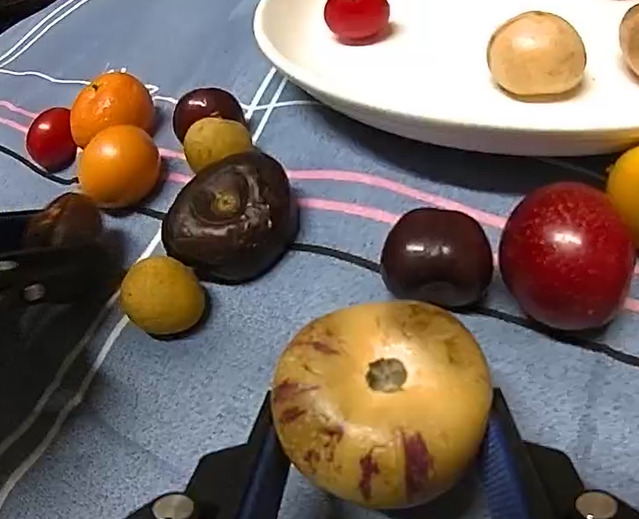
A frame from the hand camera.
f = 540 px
Q1. Work out how far the plums @ (567, 257) is from the camera's viewpoint.
a. 0.35 meters
b. 0.12 meters
c. 0.17 meters
d. 0.25 meters
A1. b

Q2. How far off is the spot at (68, 33) from whoever took this picture?
a. 0.40 meters
b. 0.22 meters
A2. a

Q3. How much distance separates the camera from the spot at (483, 501)?
a. 0.49 meters
b. 0.30 meters
c. 0.19 meters
d. 0.12 meters
A3. d

Q4. Who's closer to the camera, the spot at (532, 142) or the spot at (590, 314)?
a. the spot at (590, 314)
b. the spot at (532, 142)
A4. a

Q5. how far away is the spot at (87, 80) from the camera in this shot
a. 0.32 meters
b. 0.16 meters
A5. a

Q6. Next, the distance between the spot at (68, 33) and the plums @ (567, 257).
a. 0.29 meters
b. 0.43 meters
A6. b

Q7. how far is the spot at (532, 142) from the spot at (590, 314) in real life
a. 0.03 meters
b. 0.11 meters
c. 0.02 meters
d. 0.06 meters
A7. d

Q8. depth of the spot at (383, 211)
a. 0.08 meters
b. 0.18 meters
c. 0.02 meters
d. 0.04 meters
A8. b

